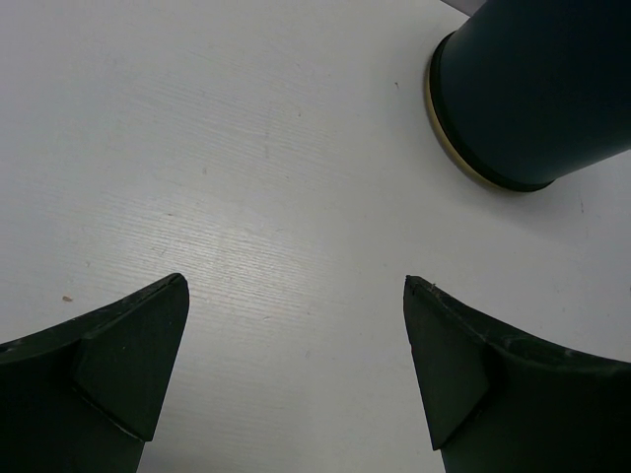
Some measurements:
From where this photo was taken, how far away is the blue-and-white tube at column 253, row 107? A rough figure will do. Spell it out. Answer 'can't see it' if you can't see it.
can't see it
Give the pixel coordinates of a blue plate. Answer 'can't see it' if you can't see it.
can't see it
please estimate depth for the bin at column 537, row 89
A rough figure will do. Spell it out. Answer 'can't see it' if you can't see it.
Thirty-five centimetres
